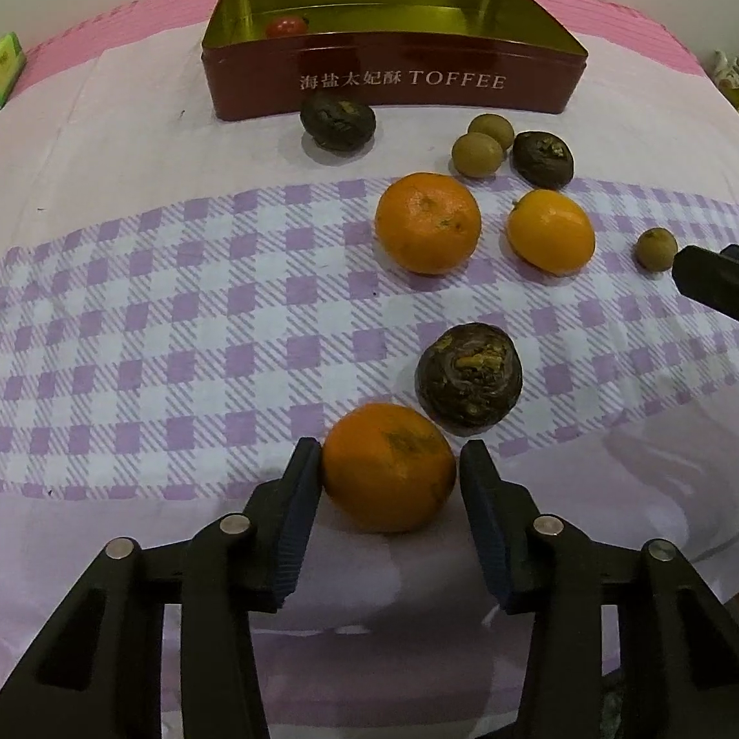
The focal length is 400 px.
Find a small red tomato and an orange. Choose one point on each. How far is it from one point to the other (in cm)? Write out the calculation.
Small red tomato: pixel (289, 25), depth ~ 20.4 cm
Orange: pixel (389, 466), depth ~ 10.4 cm
Difference across the image ~ 26.3 cm
Depth difference = 20.4 - 10.4 = 10.0 cm
Straight-line distance = sqrt(difference across the image**2 + depth difference**2) = sqrt(26.3**2 + 10.0**2) = 28.1 cm
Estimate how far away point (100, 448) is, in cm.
12.7
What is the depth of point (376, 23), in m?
0.25
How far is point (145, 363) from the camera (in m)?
0.14
